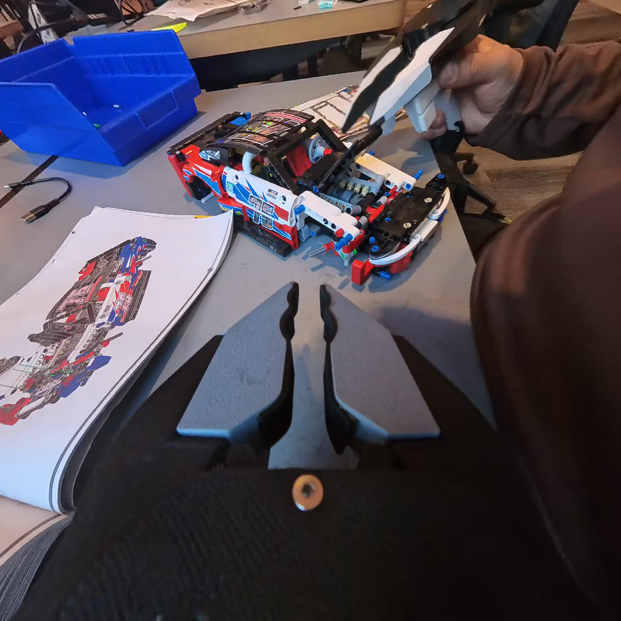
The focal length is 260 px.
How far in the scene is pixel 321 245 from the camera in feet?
0.807

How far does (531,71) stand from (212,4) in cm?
55.6

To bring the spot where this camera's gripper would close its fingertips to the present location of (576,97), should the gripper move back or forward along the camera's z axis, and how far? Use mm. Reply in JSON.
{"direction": "forward", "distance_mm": 104}

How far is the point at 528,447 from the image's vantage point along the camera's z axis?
13.3 cm

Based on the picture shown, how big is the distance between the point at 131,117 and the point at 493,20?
32.47 inches

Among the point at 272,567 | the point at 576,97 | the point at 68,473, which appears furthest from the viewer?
the point at 576,97

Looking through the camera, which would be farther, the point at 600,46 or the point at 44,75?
the point at 44,75

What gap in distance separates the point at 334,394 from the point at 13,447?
20.2cm

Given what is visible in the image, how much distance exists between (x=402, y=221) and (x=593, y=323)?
0.124 m

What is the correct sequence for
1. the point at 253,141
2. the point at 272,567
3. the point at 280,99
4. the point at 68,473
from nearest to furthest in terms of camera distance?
the point at 272,567, the point at 68,473, the point at 253,141, the point at 280,99

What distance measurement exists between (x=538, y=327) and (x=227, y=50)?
0.647m

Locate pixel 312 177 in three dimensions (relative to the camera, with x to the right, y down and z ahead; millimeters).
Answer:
(2, -112, 219)

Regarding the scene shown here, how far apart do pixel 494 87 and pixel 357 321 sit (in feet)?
1.053

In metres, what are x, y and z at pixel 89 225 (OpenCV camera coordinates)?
(-0.256, -0.098, 0.302)

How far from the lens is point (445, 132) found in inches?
12.14

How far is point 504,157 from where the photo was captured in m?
1.406

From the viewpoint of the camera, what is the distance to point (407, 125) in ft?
1.153

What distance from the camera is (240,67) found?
1.693ft

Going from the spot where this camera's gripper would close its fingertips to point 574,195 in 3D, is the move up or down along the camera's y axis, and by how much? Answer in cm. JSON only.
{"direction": "up", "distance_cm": 4.9}

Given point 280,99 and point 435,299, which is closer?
point 435,299

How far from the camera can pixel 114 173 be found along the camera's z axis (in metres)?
0.379

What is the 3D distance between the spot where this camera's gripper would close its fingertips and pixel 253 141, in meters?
0.157

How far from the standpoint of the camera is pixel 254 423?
67mm

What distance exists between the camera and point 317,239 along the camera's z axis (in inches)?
9.87

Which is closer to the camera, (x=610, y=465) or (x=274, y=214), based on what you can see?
(x=610, y=465)

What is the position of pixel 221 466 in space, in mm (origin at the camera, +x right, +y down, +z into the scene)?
(-21, 37, 61)

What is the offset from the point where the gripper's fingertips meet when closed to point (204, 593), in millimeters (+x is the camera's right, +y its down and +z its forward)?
(-15, 57, -113)
